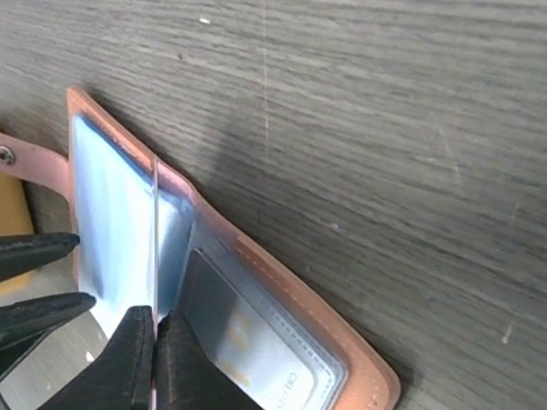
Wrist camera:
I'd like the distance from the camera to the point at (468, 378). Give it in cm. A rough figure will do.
13 cm
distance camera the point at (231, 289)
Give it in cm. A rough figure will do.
15 cm
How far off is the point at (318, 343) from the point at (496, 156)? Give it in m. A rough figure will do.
0.05 m
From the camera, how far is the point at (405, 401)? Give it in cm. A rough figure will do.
14 cm
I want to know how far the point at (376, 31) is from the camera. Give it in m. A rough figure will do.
0.12 m
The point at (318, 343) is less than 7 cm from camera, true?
Nope
